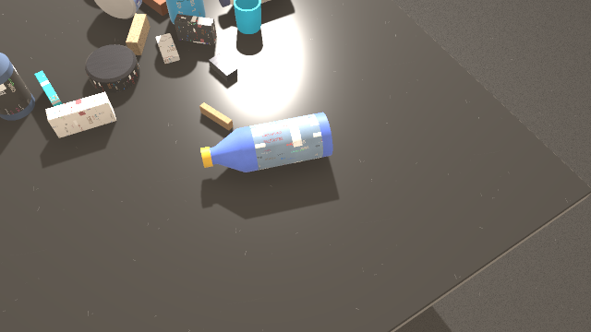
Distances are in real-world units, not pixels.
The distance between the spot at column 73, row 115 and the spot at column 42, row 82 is 3.6 in.
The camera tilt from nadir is 31°.
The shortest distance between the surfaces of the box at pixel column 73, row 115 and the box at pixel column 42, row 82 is 0.6 in.
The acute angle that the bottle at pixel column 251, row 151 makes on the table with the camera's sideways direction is 14°.
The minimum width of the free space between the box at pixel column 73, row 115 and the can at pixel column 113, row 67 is 1.3 in.
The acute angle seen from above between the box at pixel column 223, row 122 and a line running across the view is 36°.
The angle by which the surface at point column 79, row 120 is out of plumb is 0°.
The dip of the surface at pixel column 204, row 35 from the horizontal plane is 90°.
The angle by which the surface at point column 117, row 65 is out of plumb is 90°.
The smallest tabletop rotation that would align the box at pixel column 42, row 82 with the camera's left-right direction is 55°.
